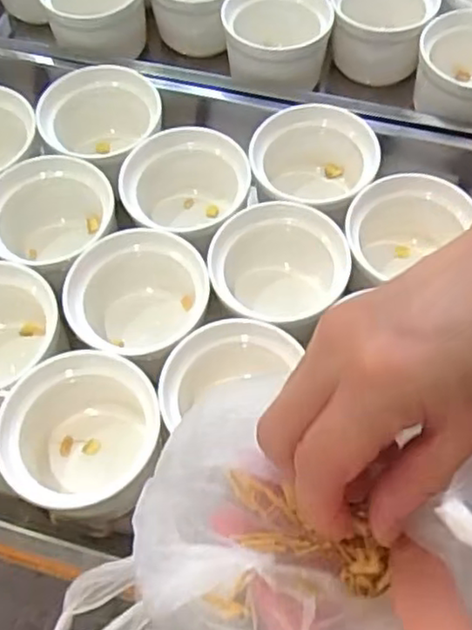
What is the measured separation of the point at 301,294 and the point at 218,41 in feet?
0.91

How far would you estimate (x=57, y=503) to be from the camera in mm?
381

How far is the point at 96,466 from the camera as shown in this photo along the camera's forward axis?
0.46 metres

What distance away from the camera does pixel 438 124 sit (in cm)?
53.4

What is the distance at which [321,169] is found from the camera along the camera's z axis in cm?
55.6

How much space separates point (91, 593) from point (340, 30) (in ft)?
1.66

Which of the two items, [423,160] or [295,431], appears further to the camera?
[423,160]

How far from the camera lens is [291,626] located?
0.22 meters

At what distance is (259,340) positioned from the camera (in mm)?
436

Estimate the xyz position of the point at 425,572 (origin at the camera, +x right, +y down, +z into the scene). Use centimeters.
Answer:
(6.5, 8.8, 22.4)

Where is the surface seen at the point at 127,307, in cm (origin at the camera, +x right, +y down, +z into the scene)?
(-8.4, -0.6, 51.1)

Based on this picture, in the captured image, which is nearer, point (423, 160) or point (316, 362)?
point (316, 362)

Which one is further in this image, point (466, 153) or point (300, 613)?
point (466, 153)

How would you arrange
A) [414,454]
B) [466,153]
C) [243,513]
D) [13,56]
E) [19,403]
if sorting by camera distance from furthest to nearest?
[13,56], [466,153], [19,403], [243,513], [414,454]

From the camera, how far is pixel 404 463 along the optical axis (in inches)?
8.59

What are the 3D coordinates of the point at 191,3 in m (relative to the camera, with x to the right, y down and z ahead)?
(-0.040, -0.279, 0.577)

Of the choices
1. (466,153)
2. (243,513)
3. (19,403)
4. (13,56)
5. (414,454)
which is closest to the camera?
(414,454)

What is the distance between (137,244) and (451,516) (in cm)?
33.7

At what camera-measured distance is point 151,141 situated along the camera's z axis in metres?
0.50

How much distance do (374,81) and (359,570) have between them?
0.49 meters

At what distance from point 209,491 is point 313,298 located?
28.5 centimetres

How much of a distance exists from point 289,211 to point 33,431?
23.7 cm

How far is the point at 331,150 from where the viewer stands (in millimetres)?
537
